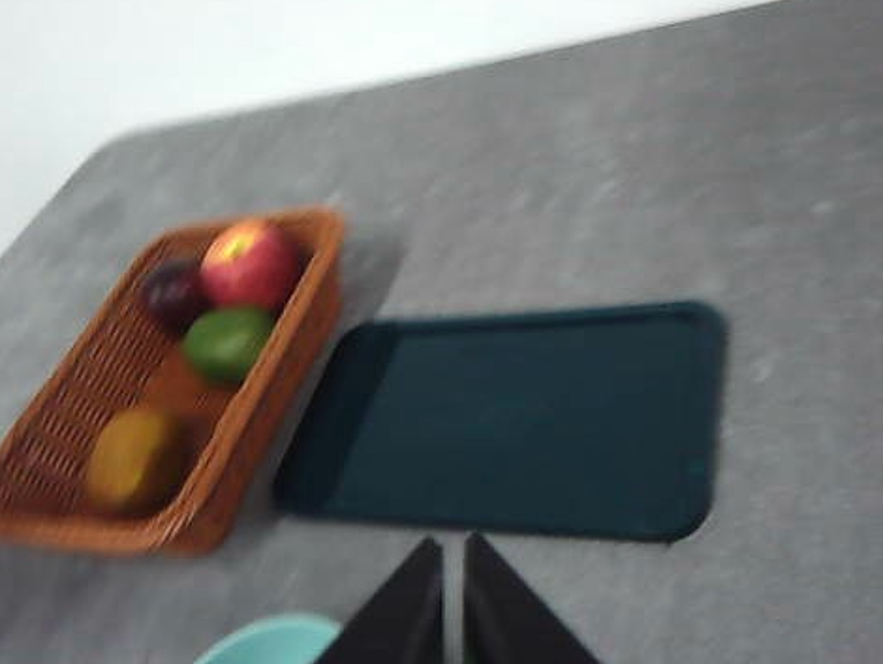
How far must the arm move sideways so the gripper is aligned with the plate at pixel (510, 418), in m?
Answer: right by 0.036
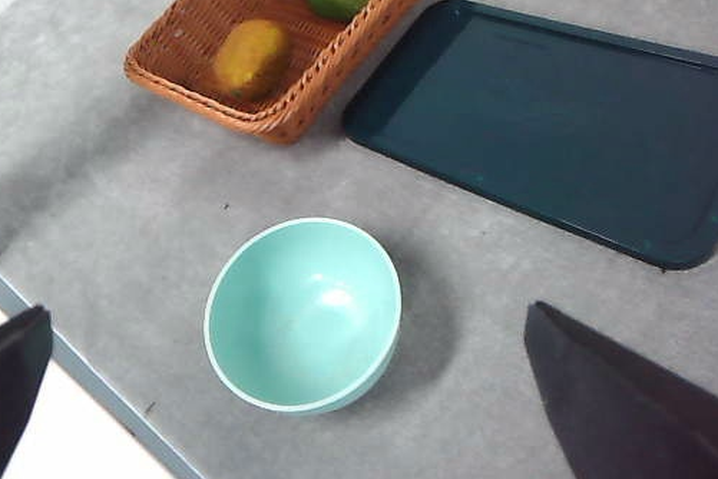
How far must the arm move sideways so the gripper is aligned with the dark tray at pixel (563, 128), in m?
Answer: right by 0.191
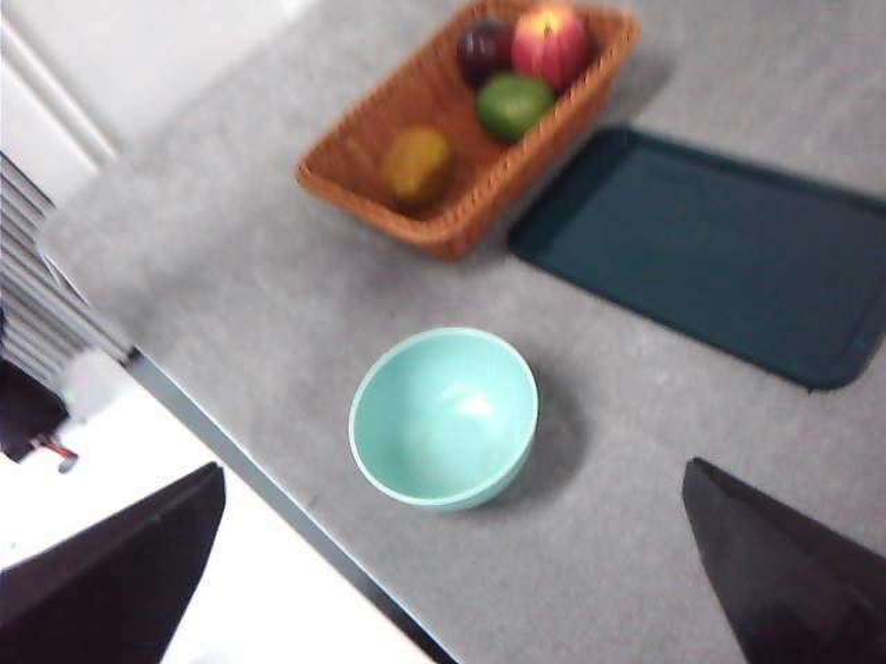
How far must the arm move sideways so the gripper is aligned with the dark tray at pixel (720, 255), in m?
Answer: right by 0.193
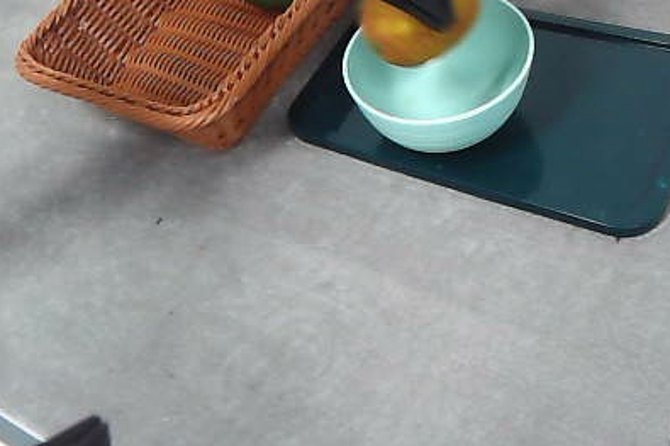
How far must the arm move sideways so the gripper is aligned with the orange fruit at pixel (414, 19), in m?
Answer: right by 0.014
